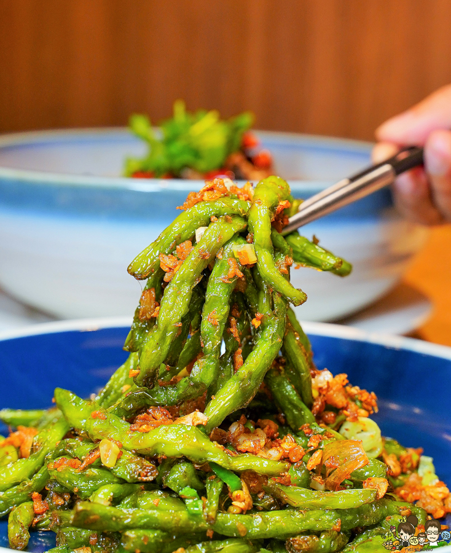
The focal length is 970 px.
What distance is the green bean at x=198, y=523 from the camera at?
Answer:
~27.2 centimetres
